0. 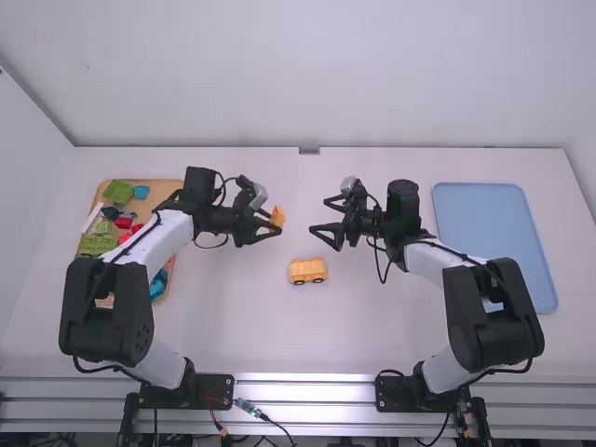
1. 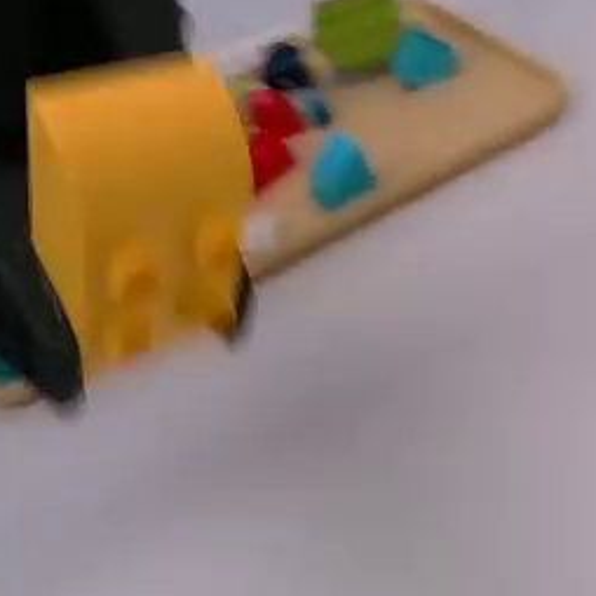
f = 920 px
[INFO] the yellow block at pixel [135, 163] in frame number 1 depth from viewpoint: 14.3 centimeters
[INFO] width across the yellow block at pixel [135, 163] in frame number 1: 3.7 centimeters
